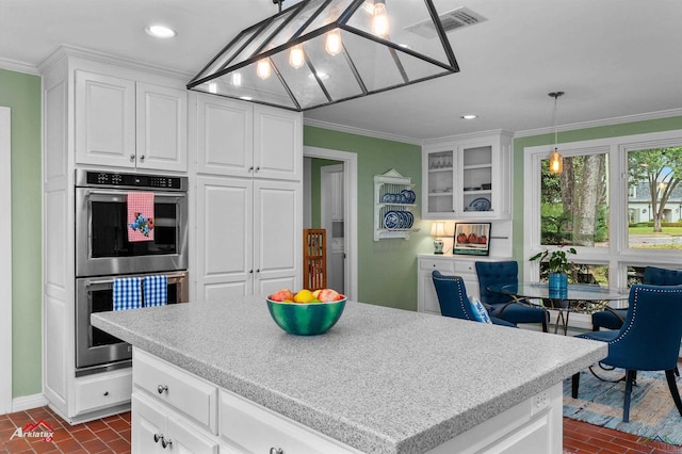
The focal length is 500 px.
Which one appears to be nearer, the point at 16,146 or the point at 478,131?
the point at 16,146

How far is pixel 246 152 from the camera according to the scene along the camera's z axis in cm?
402

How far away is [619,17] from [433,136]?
381cm

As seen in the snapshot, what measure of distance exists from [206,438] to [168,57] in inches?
104

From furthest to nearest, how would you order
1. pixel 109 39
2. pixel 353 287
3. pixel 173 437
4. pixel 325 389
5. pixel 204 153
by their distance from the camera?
pixel 353 287 → pixel 204 153 → pixel 109 39 → pixel 173 437 → pixel 325 389

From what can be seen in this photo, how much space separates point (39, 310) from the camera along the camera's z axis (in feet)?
11.9

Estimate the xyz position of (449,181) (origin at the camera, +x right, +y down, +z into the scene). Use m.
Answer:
(1.43, -0.60, 6.65)

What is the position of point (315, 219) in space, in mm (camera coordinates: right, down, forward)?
(-368, -117, 7367)

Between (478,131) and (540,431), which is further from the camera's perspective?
(478,131)

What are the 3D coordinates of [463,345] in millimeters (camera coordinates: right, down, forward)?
(414, 403, 1701)

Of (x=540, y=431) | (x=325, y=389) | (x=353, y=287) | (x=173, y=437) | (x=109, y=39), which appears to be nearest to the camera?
(x=325, y=389)

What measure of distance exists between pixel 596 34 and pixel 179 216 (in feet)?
9.85

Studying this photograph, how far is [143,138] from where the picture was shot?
349 cm

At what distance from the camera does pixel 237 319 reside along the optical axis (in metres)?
2.18

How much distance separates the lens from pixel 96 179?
3.29 m

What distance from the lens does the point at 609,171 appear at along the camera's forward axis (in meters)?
5.56

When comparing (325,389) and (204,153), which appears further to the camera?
(204,153)

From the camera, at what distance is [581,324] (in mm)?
5660

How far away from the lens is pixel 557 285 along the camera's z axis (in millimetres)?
4227

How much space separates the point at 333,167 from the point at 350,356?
5798mm

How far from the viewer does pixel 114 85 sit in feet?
11.1

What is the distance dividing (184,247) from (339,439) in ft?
9.46

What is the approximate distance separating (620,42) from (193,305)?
3.01 metres
